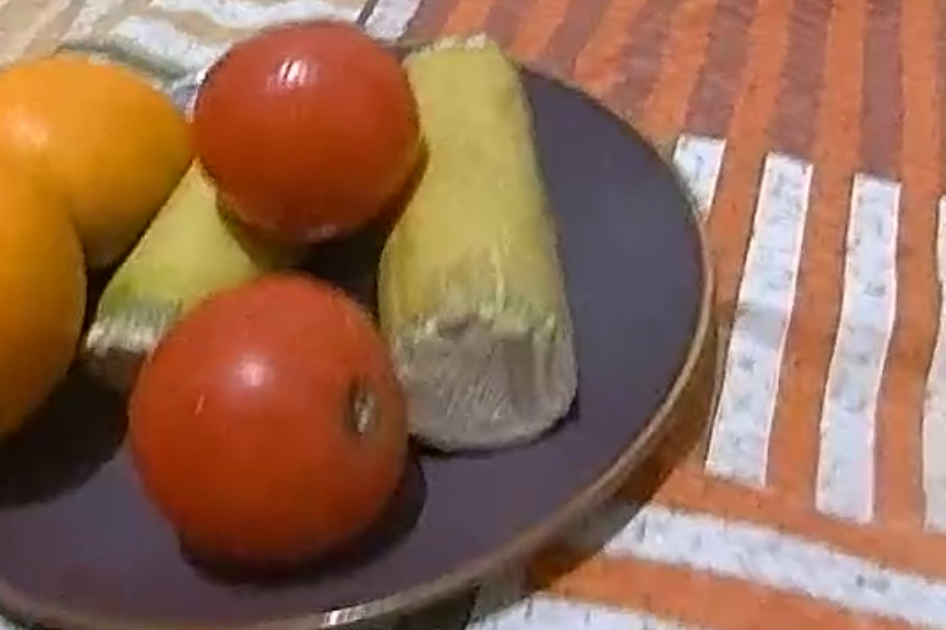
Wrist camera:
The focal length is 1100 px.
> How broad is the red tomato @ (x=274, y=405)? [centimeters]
Maybe 4.7cm.
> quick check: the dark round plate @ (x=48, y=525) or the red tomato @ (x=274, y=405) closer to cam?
The red tomato, by the look of it.
